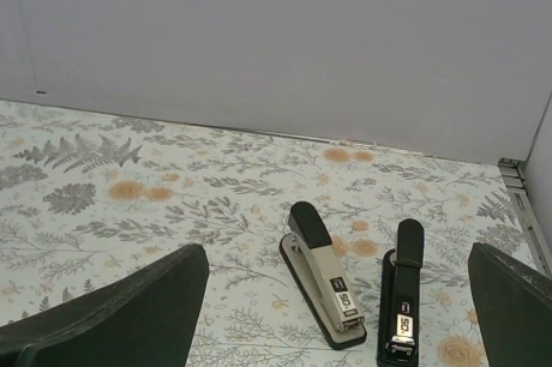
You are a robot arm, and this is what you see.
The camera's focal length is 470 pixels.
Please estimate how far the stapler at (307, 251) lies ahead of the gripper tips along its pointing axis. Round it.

Roughly 17 centimeters.

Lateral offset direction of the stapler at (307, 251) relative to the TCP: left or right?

Left.

